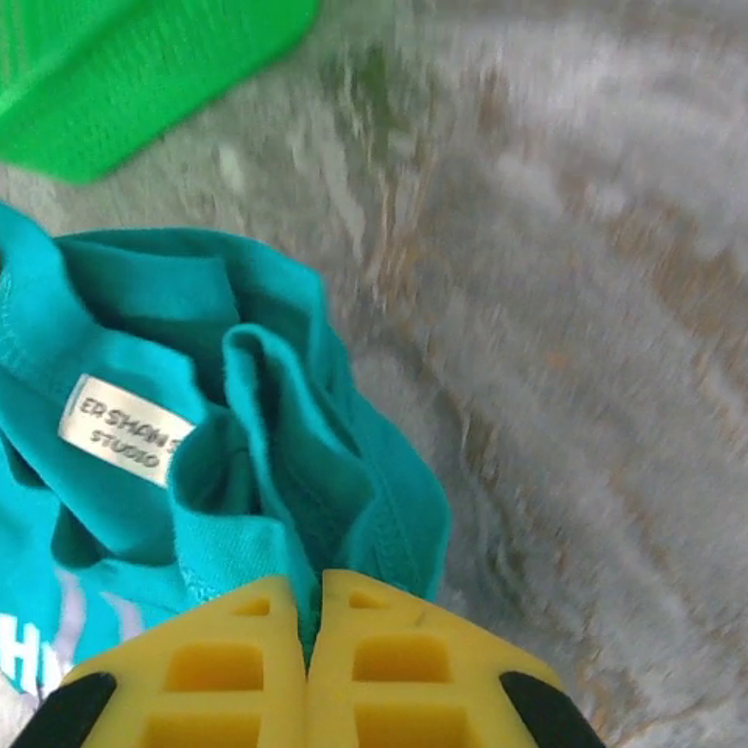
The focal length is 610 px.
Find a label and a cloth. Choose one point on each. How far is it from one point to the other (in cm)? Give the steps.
Label: pixel (108, 421), depth ≈ 14.0 cm
Cloth: pixel (175, 366), depth ≈ 13.4 cm
Difference in the image plane ≈ 2.1 cm
Depth difference = 14.0 - 13.4 = 0.6 cm
Straight-line distance = √(difference in the image plane² + depth difference²) = √(2.1² + 0.6²) = 2.2 cm
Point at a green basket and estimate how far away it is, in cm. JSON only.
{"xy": [59, 84], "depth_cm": 27.3}
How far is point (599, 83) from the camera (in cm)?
24.2
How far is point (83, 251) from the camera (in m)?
0.144
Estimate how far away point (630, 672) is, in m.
0.197
